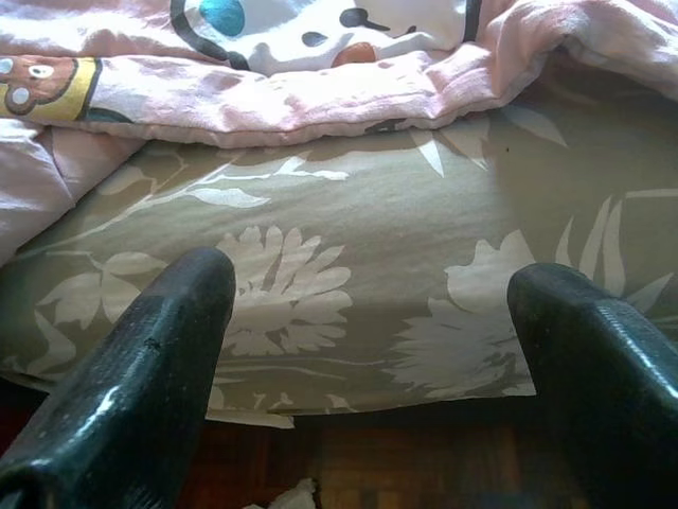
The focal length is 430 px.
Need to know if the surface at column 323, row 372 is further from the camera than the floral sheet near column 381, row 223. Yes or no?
yes

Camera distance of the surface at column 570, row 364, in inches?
around 3.0 inches

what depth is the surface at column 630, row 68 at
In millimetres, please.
around 179 millimetres

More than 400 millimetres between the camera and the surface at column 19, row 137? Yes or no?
no

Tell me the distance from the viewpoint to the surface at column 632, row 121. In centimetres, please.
around 21.5 centimetres

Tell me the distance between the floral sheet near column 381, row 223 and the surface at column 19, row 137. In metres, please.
around 0.199 metres

